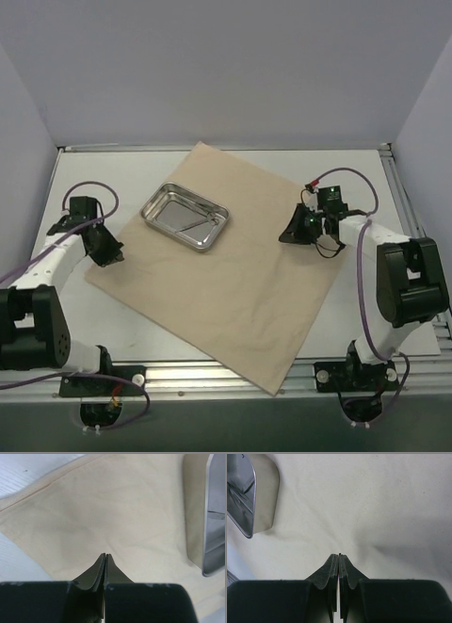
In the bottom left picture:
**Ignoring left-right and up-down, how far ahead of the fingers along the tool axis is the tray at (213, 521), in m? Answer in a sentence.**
Along the gripper's pointing direction, the tray at (213, 521) lies ahead of the fingertips by 0.104 metres.

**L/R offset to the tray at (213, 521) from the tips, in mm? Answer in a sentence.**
The off-center distance of the tray at (213, 521) from the gripper centerline is 187 millimetres to the right.

